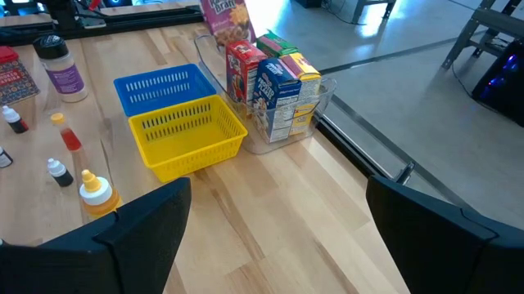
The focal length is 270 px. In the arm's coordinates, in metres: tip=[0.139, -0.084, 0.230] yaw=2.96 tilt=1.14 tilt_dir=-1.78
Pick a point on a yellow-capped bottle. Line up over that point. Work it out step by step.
Yellow-capped bottle: pixel (101, 196)
Going straight down, the gripper lands: below the image
Offset right in the image ≈ -0.165 m
Offset up in the image ≈ 0.091 m
Image right, in the arm's axes = (cos(yaw), sin(yaw)) = (cos(2.96), sin(2.96)) = (-0.984, 0.181)
Image up, in the arm's axes = (-sin(yaw), cos(yaw)) = (-0.181, -0.984)
Move = offset right × image right + offset up × image up = -0.165 × (-0.984, 0.181) + 0.091 × (-0.181, -0.984) = (0.146, -0.119) m
Target = tip + move = (0.139, -0.084) + (0.146, -0.119) = (0.285, -0.203) m
Length of the move = √(0.146² + (-0.119)²) = 0.188 m
Lined up before the move (within 0.02 m)? 0.188 ≥ 0.02, so no
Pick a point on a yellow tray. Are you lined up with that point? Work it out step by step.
Yellow tray: pixel (190, 134)
Going straight down, the gripper lands: below the image
Offset right in the image ≈ -0.120 m
Offset up in the image ≈ 0.281 m
Image right, in the arm's axes = (cos(yaw), sin(yaw)) = (cos(2.96), sin(2.96)) = (-0.984, 0.181)
Image up, in the arm's axes = (-sin(yaw), cos(yaw)) = (-0.181, -0.984)
Move = offset right × image right + offset up × image up = -0.120 × (-0.984, 0.181) + 0.281 × (-0.181, -0.984) = (0.067, -0.298) m
Target = tip + move = (0.139, -0.084) + (0.067, -0.298) = (0.206, -0.382) m
Length of the move = √(0.067² + (-0.298)²) = 0.305 m
Lined up (within 0.02 m)? 0.305 ≥ 0.02, so no
